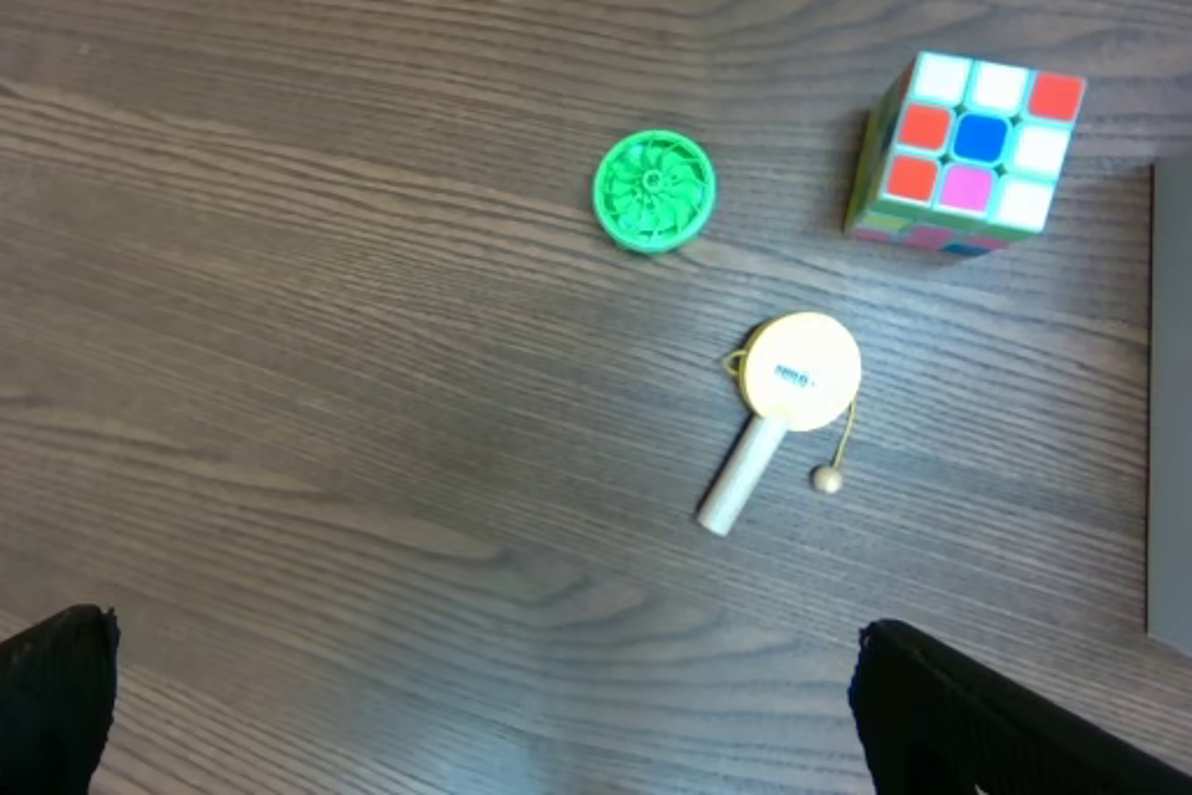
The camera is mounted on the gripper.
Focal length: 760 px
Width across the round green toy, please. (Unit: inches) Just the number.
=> 2.1
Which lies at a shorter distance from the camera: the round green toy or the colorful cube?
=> colorful cube
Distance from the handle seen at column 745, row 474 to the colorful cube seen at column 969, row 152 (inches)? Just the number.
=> 5.8
